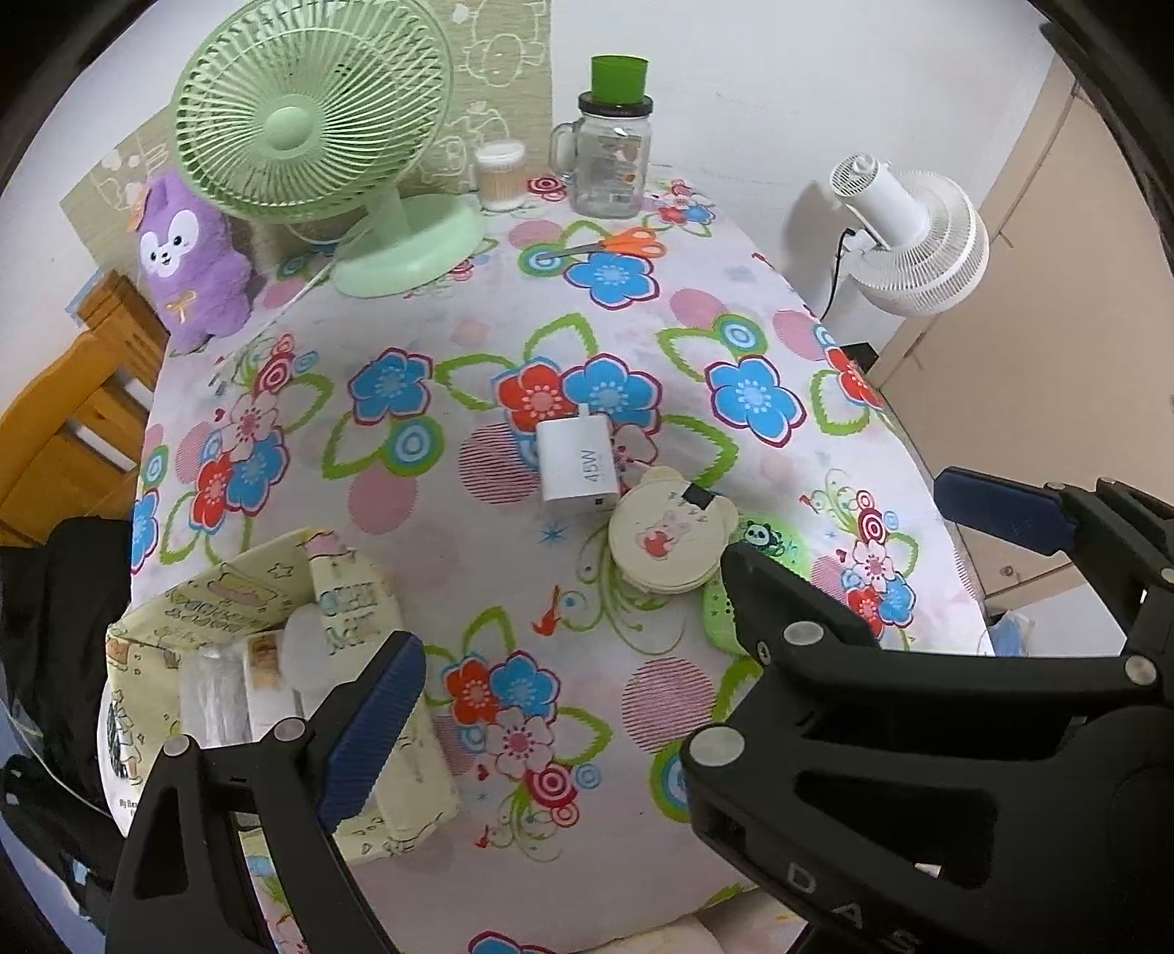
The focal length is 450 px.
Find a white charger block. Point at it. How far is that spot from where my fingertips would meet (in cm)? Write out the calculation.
Where the fingertips would meet: pixel (590, 629), depth ~ 13.1 cm
White charger block: pixel (577, 461), depth ~ 27.5 cm
Forward = object depth - fingertip depth = 27.5 - 13.1 = 14.4 cm
Right of the fingertips ~ -0.8 cm
Down from the fingertips ~ -6.6 cm
Distance = sqrt(forward**2 + right**2 + down**2) = sqrt(14.4**2 + (-0.8)**2 + (-6.6)**2) = 15.9 cm
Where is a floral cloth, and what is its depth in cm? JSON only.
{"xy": [385, 422], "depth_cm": 31.2}
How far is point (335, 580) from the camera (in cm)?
18.0
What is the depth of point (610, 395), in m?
0.324
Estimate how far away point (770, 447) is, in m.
0.313
